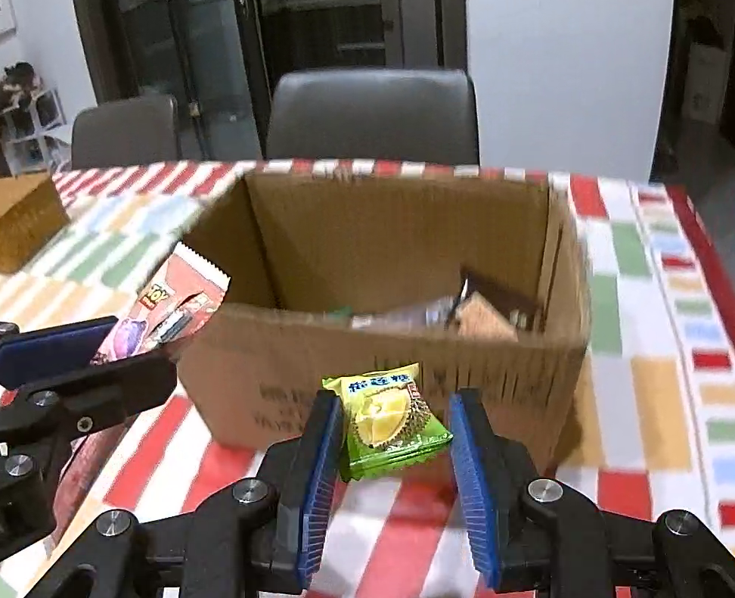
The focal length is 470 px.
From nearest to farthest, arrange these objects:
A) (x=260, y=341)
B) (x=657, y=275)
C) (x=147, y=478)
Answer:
(x=260, y=341)
(x=147, y=478)
(x=657, y=275)

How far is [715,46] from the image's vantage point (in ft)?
7.233

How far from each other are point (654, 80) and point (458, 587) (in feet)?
4.522

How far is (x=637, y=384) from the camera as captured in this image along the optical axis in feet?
1.079

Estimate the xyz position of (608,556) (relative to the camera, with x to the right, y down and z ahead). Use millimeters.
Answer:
(36, 41, 57)

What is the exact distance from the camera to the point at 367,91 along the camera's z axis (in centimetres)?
74.7

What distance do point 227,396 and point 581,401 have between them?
0.840 feet

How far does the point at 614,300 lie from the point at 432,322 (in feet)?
0.641

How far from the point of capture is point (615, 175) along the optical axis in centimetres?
129.2

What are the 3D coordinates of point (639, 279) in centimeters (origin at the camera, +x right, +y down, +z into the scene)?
(27.8, -1.7, 42.1)

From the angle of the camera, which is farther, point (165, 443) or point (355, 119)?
point (355, 119)

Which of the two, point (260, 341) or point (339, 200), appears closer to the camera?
point (260, 341)

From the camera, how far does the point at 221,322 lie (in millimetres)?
223

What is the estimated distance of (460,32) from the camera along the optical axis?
116.2 centimetres

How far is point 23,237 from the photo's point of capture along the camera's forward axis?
580mm

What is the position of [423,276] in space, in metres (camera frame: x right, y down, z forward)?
(0.043, -0.017, 0.357)

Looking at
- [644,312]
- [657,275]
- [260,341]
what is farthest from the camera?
[657,275]

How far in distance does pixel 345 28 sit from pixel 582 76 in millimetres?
2454

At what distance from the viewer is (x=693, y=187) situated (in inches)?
76.77

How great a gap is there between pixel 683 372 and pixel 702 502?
4.83 inches

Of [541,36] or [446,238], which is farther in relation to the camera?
[541,36]

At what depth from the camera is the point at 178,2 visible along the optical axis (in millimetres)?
1426

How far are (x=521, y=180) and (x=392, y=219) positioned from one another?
9.6cm
